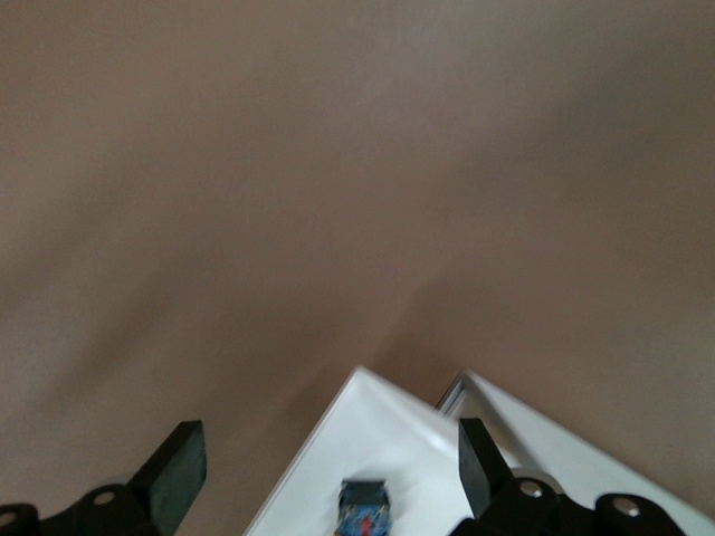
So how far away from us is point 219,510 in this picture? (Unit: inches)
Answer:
18.3 inches
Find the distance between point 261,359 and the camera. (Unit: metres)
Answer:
0.440 metres
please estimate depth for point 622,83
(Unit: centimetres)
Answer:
41.6 centimetres
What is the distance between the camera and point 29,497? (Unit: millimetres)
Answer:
443 millimetres
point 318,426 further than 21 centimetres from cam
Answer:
yes
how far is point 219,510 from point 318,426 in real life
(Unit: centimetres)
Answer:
25.9 centimetres
